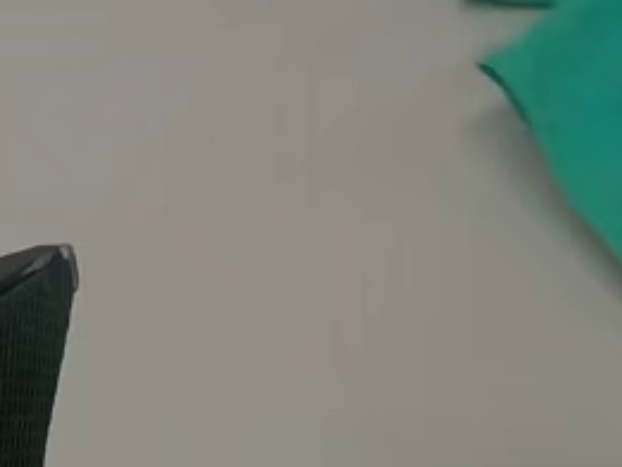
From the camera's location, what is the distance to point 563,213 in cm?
21.2

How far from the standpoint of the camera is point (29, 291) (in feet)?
0.29

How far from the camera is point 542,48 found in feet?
0.75

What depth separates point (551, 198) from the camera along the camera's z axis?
21.7cm
